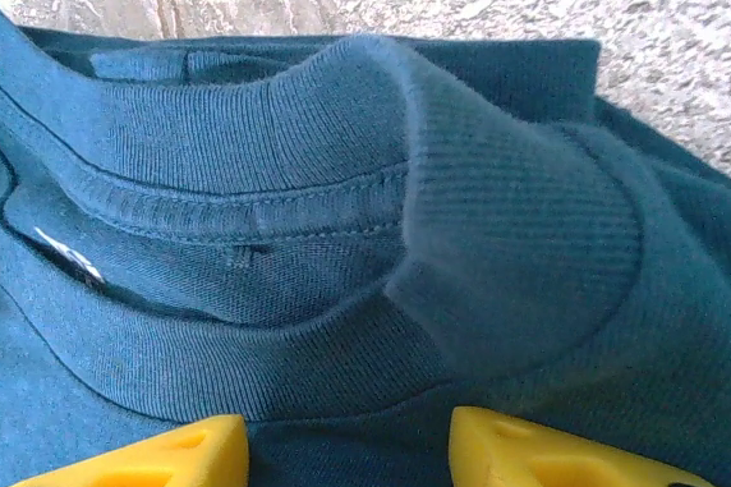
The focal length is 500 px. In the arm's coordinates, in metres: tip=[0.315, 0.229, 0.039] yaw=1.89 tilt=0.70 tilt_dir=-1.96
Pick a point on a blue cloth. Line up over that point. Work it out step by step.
Blue cloth: pixel (331, 239)
Going straight down, the gripper lands at: (348, 434)
Offset right in the image: about 0.003 m
Offset up in the image: about 0.037 m
Image right, in the arm's axes = (cos(yaw), sin(yaw)) = (cos(1.89), sin(1.89)) = (-0.314, 0.949)
Image up, in the arm's axes = (-sin(yaw), cos(yaw)) = (-0.949, -0.314)
Move = offset right * image right + offset up * image up = 0.003 * (-0.314, 0.949) + 0.037 * (-0.949, -0.314) = (-0.036, -0.009) m
New position = tip + move = (0.315, 0.229) + (-0.036, -0.009) = (0.279, 0.220) m
Length of the move = sqrt((-0.036)^2 + (-0.009)^2) = 0.037 m
Lined up before moving (within 0.02 m)? 0.037 >= 0.02, so no
